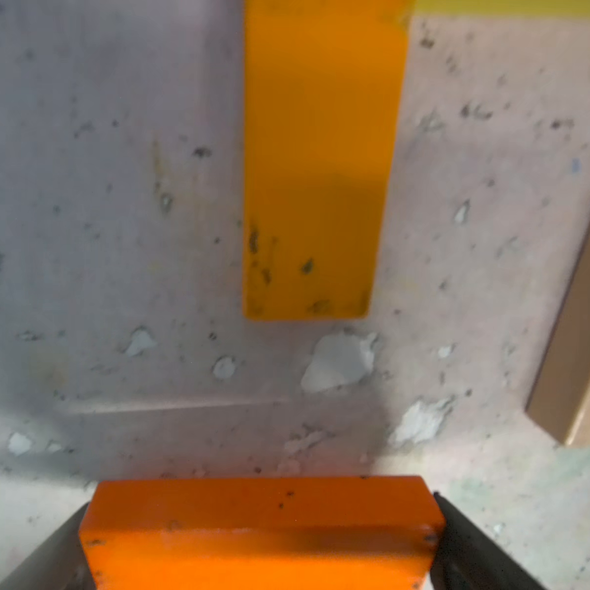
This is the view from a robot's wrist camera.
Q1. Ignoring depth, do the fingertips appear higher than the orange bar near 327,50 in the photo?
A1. no

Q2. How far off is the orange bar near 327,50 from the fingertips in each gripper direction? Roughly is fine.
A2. 1 centimetre to the right, 10 centimetres up, 0 centimetres forward

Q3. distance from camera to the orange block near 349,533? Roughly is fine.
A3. 8 centimetres

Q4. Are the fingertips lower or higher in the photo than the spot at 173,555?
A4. higher

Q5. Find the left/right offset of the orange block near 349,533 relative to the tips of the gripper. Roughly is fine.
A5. 2 centimetres to the right

